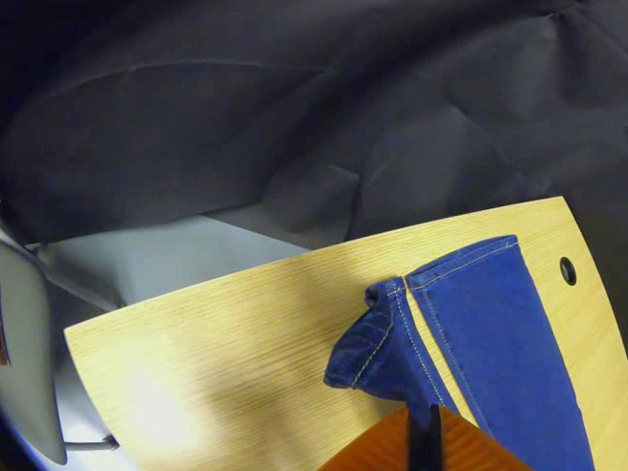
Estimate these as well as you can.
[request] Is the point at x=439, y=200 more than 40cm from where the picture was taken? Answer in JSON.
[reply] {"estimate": true}
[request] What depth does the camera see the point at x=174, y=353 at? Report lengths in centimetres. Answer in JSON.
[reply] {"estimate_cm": 20.7}
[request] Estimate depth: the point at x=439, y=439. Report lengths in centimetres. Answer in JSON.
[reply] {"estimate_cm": 8.4}
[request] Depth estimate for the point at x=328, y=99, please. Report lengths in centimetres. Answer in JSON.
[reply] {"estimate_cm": 59.2}
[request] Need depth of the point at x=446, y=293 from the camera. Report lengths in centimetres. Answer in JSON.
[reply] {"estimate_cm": 28.7}
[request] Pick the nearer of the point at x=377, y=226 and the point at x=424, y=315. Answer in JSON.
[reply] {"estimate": "point at x=424, y=315"}
